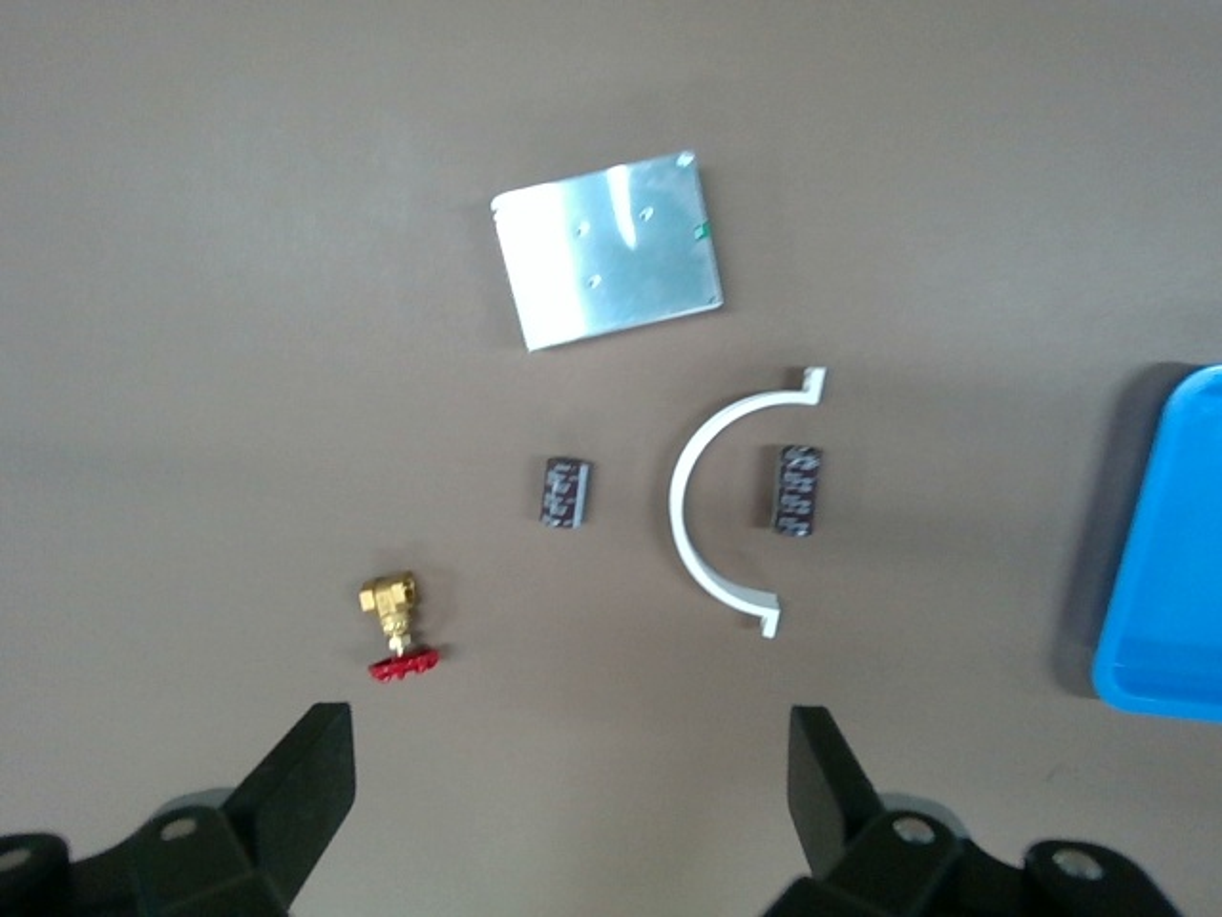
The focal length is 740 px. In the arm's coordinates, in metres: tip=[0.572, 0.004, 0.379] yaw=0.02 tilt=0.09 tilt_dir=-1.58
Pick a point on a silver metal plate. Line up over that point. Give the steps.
Silver metal plate: pixel (608, 249)
Where the gripper would land: (604, 458)
Offset right in the picture ≈ 0.007 m
Offset up in the picture ≈ 0.143 m
Picture right, in the arm's axes = (cos(yaw), sin(yaw)) = (cos(0.02), sin(0.02)) = (1.000, 0.020)
Picture up, in the arm's axes = (-sin(yaw), cos(yaw)) = (-0.020, 1.000)
Move = offset right × picture right + offset up × picture up = 0.007 × (1.000, 0.020) + 0.143 × (-0.020, 1.000) = (0.004, 0.143) m
Target = tip + move = (0.572, 0.004) + (0.004, 0.143) = (0.576, 0.147) m
Distance to move = √(0.004² + 0.143²) = 0.143 m
Lined up before the move (within 0.02 m)? 0.143 ≥ 0.02, so no
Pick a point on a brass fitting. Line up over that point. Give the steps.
Brass fitting: pixel (388, 597)
Where the gripper would land: (604, 458)
Offset right in the picture ≈ -0.161 m
Offset up in the picture ≈ -0.098 m
Picture right, in the arm's axes = (cos(yaw), sin(yaw)) = (cos(0.02), sin(0.02)) = (1.000, 0.020)
Picture up, in the arm's axes = (-sin(yaw), cos(yaw)) = (-0.020, 1.000)
Move = offset right × picture right + offset up × picture up = -0.161 × (1.000, 0.020) + (-0.098) × (-0.020, 1.000) = (-0.159, -0.101) m
Target = tip + move = (0.572, 0.004) + (-0.159, -0.101) = (0.413, -0.097) m
Distance to move = √((-0.159)² + (-0.101)²) = 0.188 m
Lined up before the move (within 0.02 m)? 0.188 ≥ 0.02, so no
